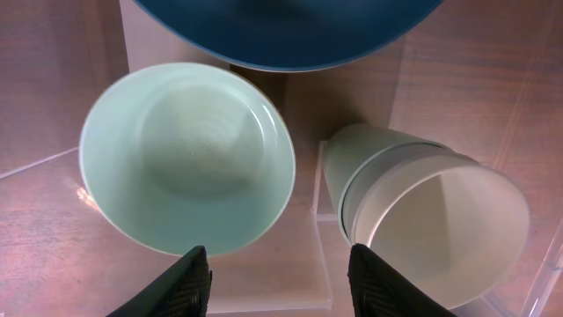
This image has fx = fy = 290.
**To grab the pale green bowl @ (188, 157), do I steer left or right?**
left

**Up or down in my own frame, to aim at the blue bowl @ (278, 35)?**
up

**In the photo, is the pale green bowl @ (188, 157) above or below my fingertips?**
above

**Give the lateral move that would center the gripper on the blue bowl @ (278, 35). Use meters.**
0.002 m to the left

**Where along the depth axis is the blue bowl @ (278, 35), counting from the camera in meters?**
0.172 m

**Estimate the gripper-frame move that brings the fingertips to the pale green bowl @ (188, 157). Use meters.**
0.077 m to the left; 0.030 m down; 0.142 m forward

